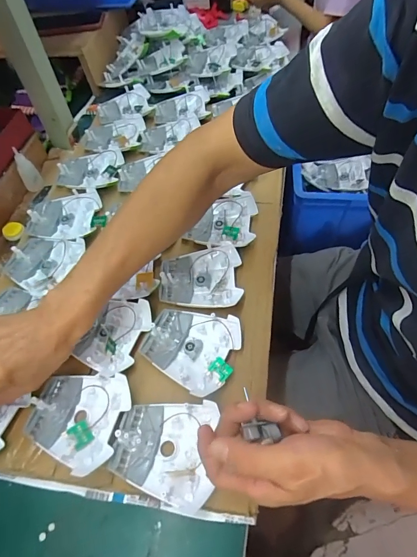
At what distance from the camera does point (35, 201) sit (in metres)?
0.610

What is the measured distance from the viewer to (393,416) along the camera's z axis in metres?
0.467

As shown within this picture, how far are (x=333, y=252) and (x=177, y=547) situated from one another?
0.521 meters

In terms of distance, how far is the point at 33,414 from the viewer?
400 mm

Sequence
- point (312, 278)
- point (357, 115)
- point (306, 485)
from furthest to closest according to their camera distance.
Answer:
point (312, 278)
point (357, 115)
point (306, 485)

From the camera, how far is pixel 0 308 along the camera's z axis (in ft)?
1.569

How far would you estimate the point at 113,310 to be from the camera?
0.464 metres

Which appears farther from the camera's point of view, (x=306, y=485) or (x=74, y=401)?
(x=74, y=401)

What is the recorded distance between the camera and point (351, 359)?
0.519 meters

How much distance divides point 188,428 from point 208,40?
2.969 ft

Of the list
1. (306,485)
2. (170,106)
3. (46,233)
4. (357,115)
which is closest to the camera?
(306,485)

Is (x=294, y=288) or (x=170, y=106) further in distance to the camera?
(x=170, y=106)

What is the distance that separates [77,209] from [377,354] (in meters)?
0.496

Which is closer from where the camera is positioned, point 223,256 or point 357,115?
point 357,115

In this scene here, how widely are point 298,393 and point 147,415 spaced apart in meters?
0.256

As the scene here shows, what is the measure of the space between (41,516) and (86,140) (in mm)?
593

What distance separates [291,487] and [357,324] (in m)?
0.312

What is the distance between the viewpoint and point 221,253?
501mm

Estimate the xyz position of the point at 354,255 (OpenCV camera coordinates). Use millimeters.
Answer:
(259, -41, 630)

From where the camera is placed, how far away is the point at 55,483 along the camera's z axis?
37.5 cm

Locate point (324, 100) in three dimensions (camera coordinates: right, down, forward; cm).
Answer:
(9.4, -14.4, 28.6)

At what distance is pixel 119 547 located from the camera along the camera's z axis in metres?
0.345

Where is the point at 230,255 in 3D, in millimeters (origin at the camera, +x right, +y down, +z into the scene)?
(31, -32, 496)
